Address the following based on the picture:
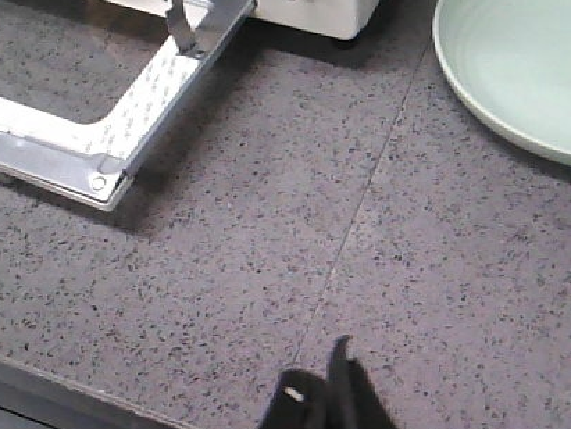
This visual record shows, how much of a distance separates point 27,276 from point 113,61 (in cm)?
15.9

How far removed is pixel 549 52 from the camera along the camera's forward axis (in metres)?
0.41

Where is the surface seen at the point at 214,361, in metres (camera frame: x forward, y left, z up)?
(0.314, 0.032, -0.068)

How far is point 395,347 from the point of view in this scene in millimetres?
312

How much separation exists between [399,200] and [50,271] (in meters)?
0.18

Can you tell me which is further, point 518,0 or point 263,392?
point 518,0

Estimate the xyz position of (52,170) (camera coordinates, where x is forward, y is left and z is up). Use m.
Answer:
(0.344, 0.115, 0.022)

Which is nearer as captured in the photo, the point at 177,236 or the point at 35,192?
the point at 177,236

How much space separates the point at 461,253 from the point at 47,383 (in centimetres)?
20.7

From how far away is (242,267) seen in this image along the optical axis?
0.34 m

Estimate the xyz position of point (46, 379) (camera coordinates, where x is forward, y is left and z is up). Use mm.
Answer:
(315, 108, -75)

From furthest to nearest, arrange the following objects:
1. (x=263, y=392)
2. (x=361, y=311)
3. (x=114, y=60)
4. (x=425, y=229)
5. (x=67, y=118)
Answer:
(x=114, y=60)
(x=67, y=118)
(x=425, y=229)
(x=361, y=311)
(x=263, y=392)

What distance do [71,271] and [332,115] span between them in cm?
16.9

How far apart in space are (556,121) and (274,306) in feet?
0.63

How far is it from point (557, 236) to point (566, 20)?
0.534 feet

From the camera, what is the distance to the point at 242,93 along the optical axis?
41.7 centimetres

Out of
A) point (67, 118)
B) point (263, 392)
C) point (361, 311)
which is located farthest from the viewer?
point (67, 118)

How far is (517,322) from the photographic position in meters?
0.32

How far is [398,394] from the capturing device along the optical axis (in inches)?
11.74

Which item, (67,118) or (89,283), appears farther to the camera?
(67,118)

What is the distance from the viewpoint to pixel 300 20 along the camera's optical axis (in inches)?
15.71

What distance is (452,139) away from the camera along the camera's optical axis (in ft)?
1.26

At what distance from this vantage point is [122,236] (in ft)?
1.18
